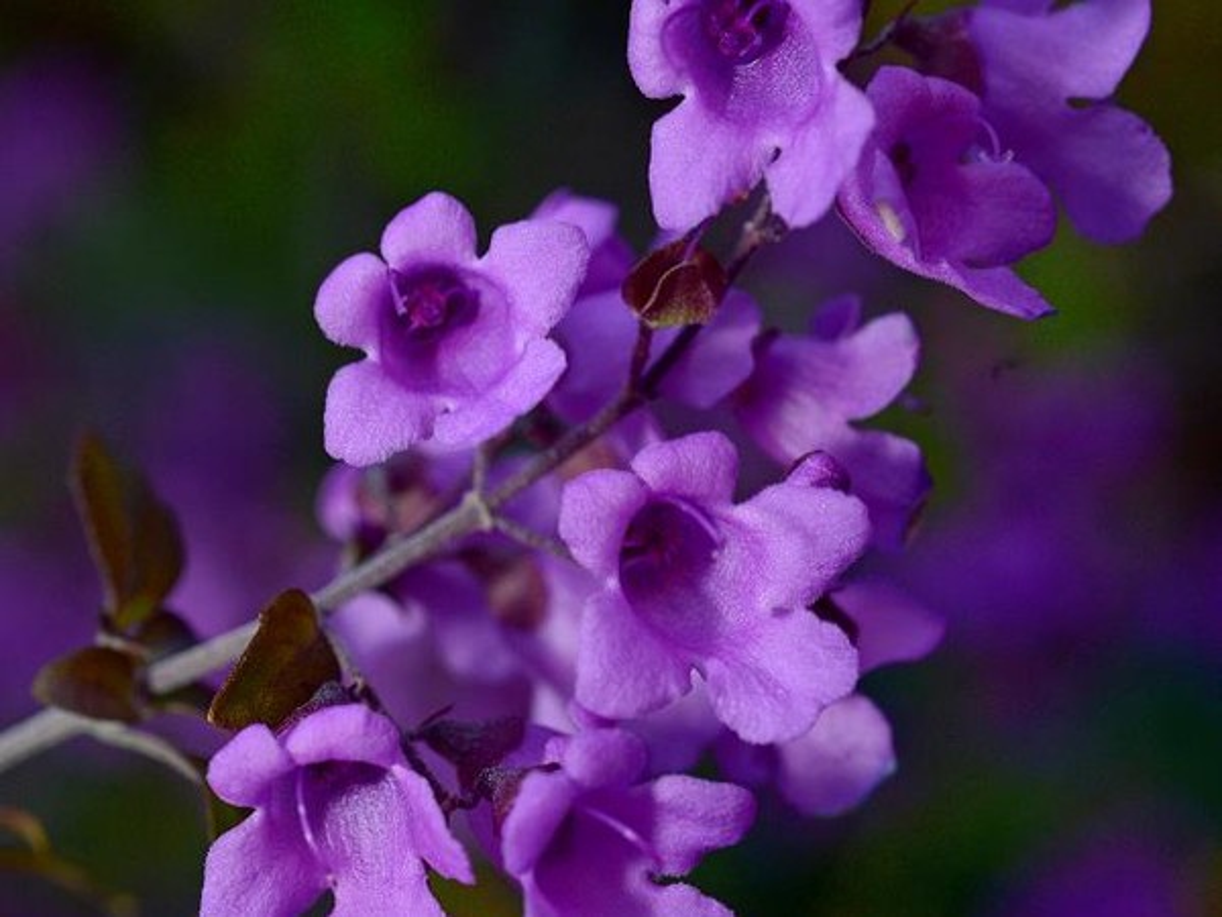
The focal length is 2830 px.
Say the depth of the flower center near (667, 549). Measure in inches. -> About 4.9 inches.
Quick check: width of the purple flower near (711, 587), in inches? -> About 0.6 inches.
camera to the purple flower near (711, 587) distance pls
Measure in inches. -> About 4.8 inches.
